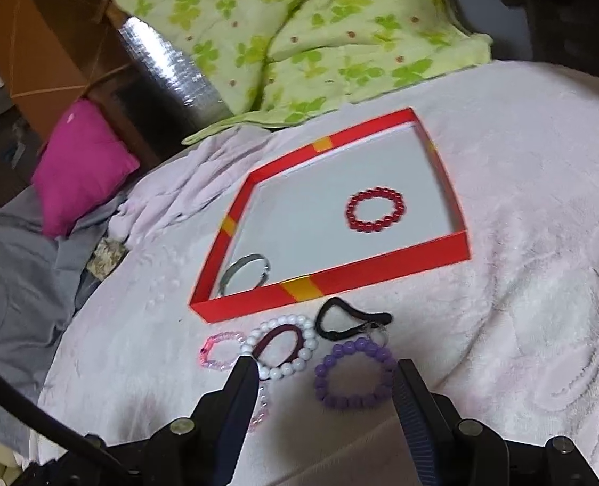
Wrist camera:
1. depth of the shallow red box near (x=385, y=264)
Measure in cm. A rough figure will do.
24
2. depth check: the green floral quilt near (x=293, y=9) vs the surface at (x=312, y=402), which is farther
green floral quilt near (x=293, y=9)
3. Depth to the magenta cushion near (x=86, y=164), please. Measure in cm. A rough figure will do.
80
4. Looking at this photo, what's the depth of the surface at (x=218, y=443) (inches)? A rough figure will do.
3
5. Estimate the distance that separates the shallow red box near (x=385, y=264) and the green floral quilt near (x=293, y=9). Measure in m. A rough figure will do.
0.87
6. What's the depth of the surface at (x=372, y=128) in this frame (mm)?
432
